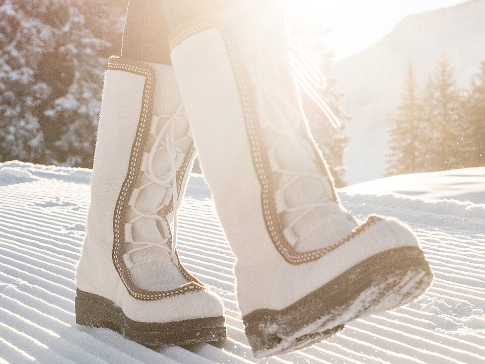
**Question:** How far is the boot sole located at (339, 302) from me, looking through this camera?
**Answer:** 109.1 cm.

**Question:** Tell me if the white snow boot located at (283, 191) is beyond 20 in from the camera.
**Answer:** Yes.

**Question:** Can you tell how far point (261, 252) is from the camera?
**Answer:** 116.0 cm.

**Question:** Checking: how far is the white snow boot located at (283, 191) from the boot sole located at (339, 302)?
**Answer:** 16.6 cm.

